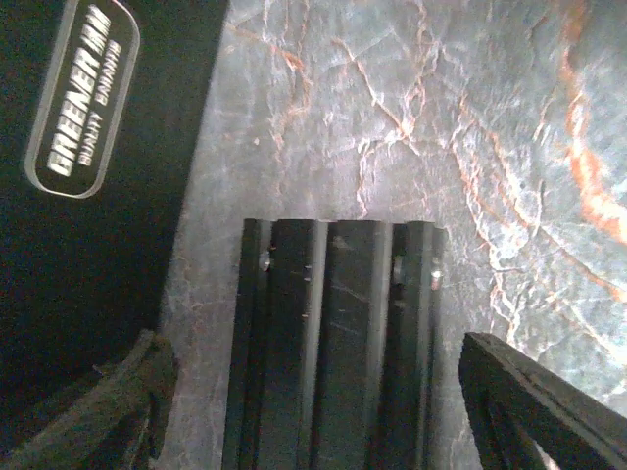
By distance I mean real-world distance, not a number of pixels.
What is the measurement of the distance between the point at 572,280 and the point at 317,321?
70 millimetres

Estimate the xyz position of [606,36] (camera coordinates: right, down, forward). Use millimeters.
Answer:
(73, -57, 104)

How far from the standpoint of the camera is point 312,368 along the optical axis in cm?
11.5

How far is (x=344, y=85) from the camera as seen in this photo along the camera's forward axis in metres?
0.136

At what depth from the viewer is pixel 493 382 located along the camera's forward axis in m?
0.081

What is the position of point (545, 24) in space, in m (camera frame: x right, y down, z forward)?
(0.060, -0.064, 0.110)

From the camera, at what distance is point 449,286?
0.116m

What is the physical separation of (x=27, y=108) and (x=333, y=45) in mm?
97

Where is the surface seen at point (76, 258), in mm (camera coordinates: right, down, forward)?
(-80, 3, 119)

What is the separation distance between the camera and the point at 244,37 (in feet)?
0.513

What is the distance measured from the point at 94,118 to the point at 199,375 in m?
0.101

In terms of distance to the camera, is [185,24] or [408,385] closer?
[408,385]

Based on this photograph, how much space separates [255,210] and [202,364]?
0.215 ft

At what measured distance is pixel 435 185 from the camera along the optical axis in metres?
0.120

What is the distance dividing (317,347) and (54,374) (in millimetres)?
84

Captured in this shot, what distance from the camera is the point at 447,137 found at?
0.119 m

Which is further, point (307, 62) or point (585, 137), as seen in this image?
point (307, 62)

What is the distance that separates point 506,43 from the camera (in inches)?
4.49

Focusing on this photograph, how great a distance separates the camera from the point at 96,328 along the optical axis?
13.1 cm

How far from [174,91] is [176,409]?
4.96 inches

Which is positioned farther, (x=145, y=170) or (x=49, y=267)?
(x=145, y=170)
